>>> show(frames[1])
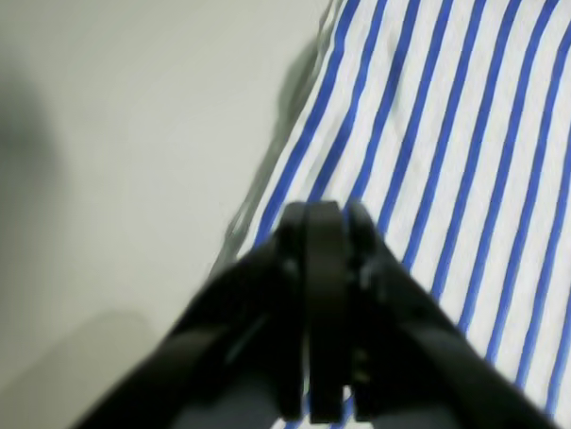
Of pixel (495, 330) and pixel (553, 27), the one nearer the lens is pixel (495, 330).
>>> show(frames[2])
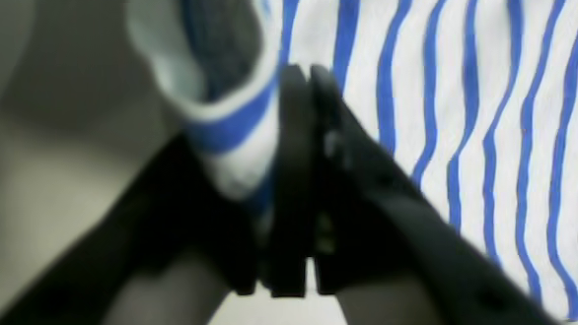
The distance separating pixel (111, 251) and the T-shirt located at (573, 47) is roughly 19.4 cm.
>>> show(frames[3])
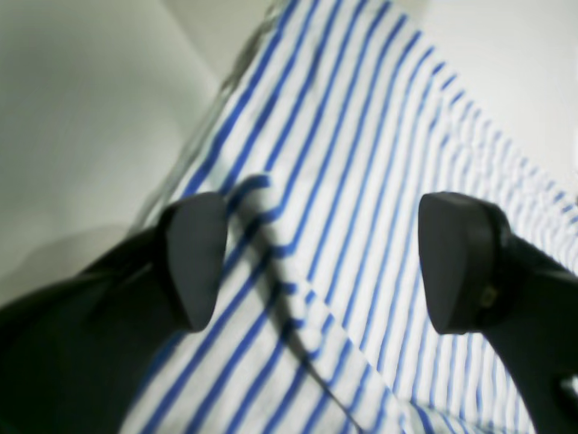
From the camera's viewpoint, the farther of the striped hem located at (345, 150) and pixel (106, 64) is the striped hem located at (345, 150).
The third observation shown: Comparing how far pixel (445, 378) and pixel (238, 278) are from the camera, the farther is pixel (445, 378).
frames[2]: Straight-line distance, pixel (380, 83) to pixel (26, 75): 11.0 cm.
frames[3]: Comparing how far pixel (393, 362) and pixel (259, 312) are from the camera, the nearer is pixel (259, 312).
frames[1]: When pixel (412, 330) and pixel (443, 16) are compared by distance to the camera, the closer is pixel (412, 330).
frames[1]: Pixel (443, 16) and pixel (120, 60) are 16.1 cm apart.
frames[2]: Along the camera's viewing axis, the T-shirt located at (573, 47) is 20.2 cm out.
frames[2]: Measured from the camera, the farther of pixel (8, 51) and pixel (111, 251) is pixel (8, 51).
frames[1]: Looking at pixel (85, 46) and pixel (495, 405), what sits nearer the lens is pixel (495, 405).
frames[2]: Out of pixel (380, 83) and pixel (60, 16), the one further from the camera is pixel (380, 83).
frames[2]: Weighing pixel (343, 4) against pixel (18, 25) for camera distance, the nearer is pixel (18, 25).
